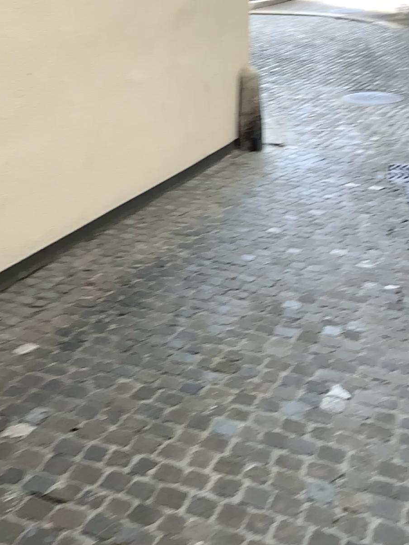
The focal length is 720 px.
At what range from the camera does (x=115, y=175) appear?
463 cm

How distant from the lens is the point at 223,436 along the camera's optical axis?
8.31 feet

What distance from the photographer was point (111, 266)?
12.9 ft

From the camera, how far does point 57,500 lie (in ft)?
7.20

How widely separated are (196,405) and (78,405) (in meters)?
0.44

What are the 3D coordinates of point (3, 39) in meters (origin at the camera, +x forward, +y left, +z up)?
(3.42, 0.94, 1.09)

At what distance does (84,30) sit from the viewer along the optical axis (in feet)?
13.3

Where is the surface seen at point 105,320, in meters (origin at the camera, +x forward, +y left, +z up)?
(3.35, 0.46, -0.23)

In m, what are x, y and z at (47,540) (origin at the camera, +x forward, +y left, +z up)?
(2.03, 0.45, -0.77)

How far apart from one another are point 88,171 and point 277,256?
1.24 metres

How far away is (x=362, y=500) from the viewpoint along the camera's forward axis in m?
2.23

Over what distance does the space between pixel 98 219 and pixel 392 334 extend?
2130 millimetres

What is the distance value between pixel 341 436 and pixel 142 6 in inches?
127

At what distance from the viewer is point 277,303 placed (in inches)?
141

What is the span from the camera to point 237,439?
2.51 meters

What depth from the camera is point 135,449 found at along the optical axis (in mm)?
2444
